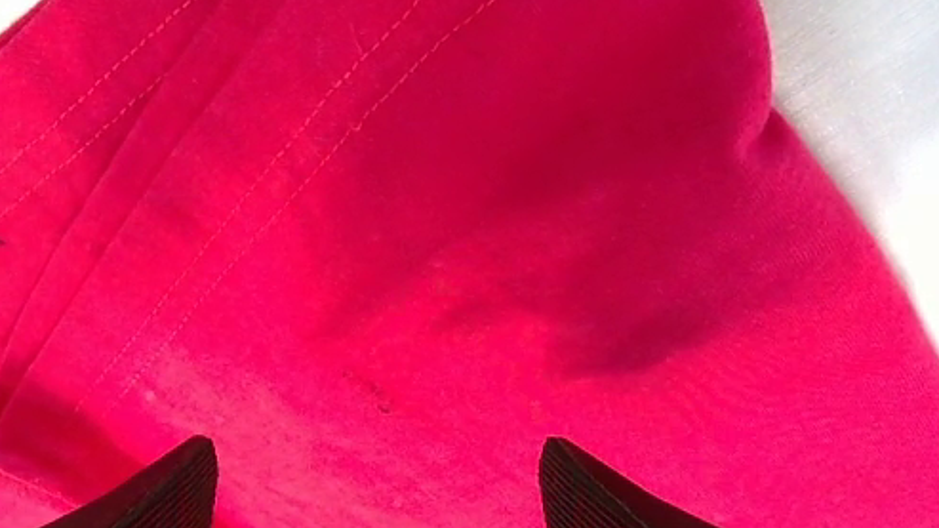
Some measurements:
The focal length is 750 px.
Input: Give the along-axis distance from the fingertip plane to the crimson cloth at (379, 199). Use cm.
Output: Estimated 3.0 cm.
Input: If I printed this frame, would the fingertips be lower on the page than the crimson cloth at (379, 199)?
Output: Yes.
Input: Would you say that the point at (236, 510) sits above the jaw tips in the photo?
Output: No.
